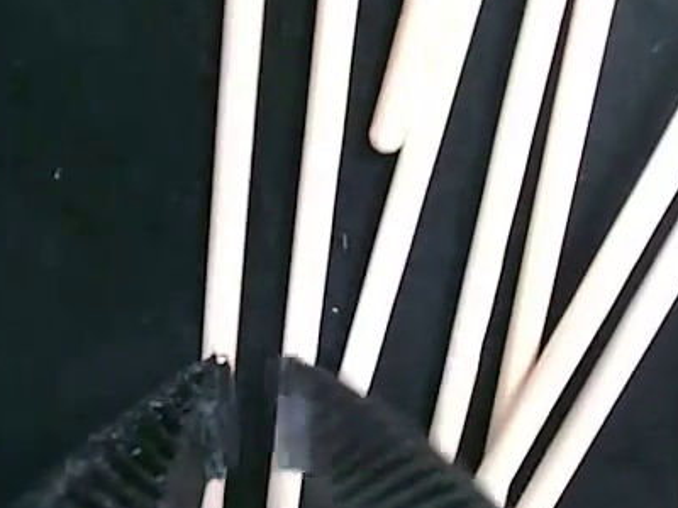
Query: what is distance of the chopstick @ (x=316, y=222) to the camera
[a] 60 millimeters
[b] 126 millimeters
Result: b
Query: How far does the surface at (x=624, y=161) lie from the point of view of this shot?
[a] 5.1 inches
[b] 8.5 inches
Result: a
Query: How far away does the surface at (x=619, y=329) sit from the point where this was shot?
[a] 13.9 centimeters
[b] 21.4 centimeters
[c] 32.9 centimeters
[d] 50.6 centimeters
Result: a
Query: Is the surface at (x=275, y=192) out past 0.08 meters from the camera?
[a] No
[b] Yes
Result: b
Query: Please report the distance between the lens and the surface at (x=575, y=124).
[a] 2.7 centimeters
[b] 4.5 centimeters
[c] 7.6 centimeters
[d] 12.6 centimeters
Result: d
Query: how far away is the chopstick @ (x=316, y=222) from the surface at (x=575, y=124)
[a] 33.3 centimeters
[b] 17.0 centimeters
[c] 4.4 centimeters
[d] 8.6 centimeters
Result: c
